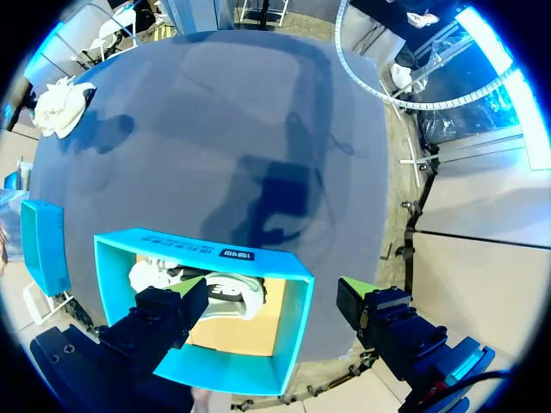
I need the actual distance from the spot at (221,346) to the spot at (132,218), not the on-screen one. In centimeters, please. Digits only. 37.9
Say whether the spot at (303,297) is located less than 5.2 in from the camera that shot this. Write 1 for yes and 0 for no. 0
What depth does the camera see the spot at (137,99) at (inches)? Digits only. 12.9
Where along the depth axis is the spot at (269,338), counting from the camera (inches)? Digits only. 14.2
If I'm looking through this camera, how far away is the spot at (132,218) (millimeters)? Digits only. 334
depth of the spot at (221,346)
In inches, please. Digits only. 13.7
